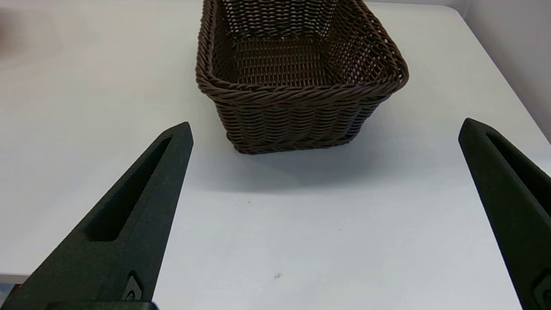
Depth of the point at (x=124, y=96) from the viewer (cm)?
45.8 centimeters

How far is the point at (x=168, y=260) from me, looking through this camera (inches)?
11.4 inches

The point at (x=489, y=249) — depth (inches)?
11.3 inches

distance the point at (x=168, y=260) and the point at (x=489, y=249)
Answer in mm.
266 millimeters

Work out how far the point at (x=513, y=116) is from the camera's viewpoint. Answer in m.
0.415 meters

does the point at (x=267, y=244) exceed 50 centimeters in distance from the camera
Nope

